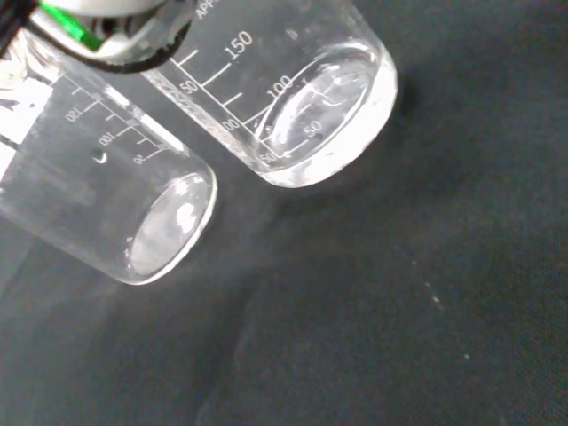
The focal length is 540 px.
The spot at pixel (19, 138) lies at roughly 18.1 cm from the camera.
The spot at pixel (169, 398) and the spot at pixel (274, 115) sit about 9.4 cm from each other.
The spot at pixel (258, 320) is at a depth of 16.4 cm.
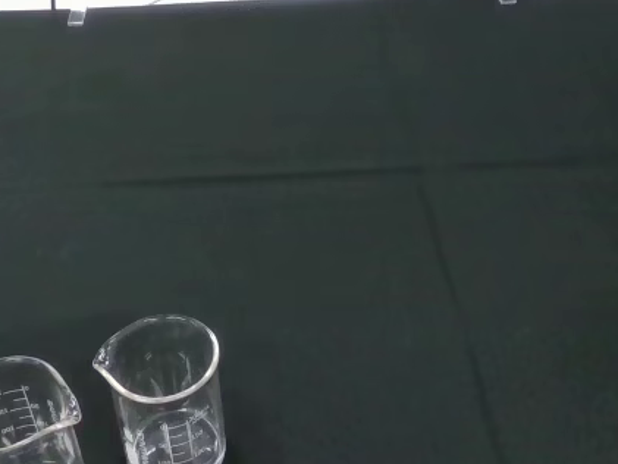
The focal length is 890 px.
The spot at pixel (452, 129) lies at roughly 85.6 cm from the camera.
The spot at pixel (347, 426) and the spot at pixel (47, 370) sit about 20.2 cm from each other.
The spot at pixel (104, 53) is at a depth of 95.9 cm.
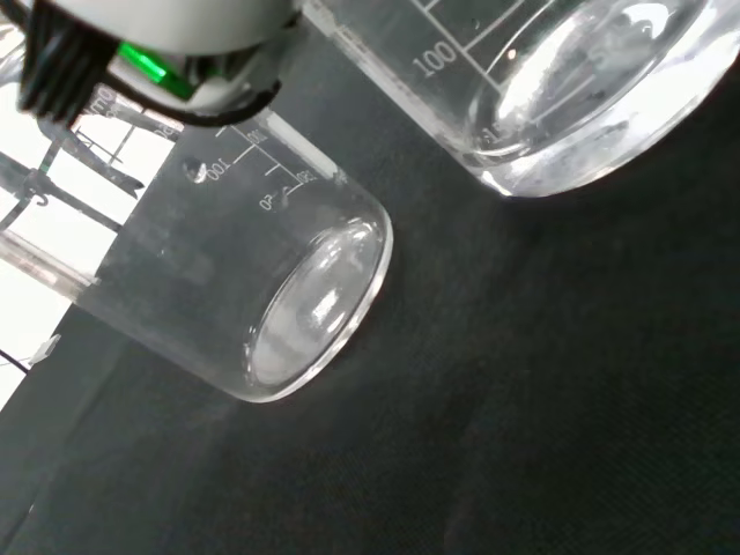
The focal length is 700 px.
The spot at pixel (604, 288) lies at roughly 10.8 cm from the camera.
The spot at pixel (510, 199) and the spot at pixel (486, 475) sit about 6.2 cm from each other.
The spot at pixel (576, 298) is at a depth of 11.2 cm.
